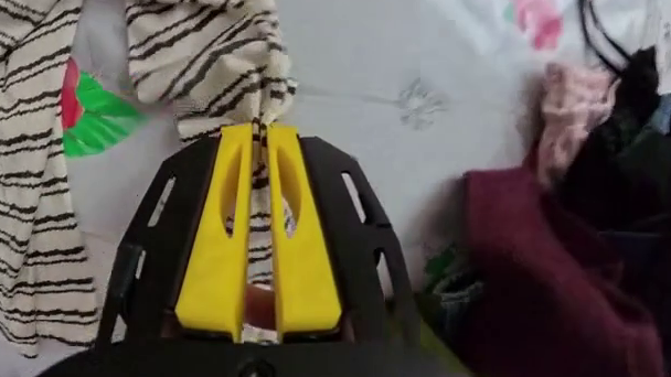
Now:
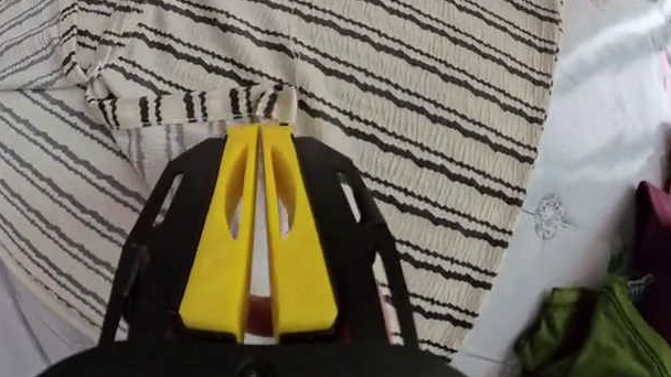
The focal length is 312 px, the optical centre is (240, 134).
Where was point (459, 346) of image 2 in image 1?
hidden
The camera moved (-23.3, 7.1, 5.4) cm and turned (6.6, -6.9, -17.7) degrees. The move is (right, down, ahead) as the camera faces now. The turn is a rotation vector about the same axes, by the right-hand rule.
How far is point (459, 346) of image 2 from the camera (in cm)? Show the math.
Same point in image 1: hidden, so can't triangulate
Depth ~ 19.2 cm
